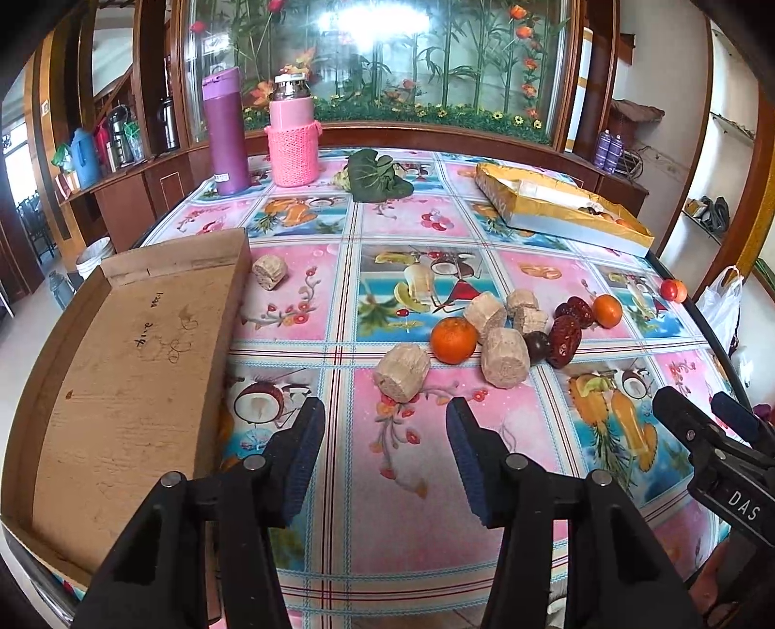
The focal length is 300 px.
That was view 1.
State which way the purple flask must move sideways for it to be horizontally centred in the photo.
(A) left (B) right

(B)

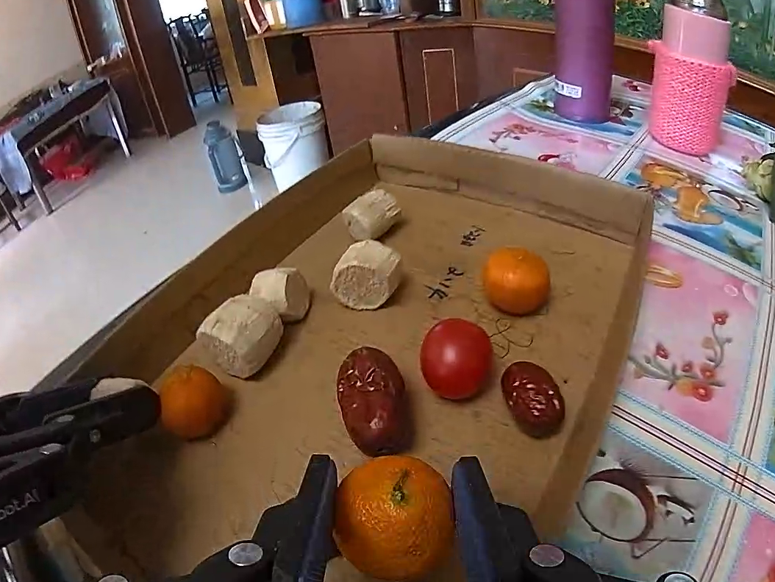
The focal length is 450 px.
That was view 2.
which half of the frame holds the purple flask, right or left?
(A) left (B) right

(B)

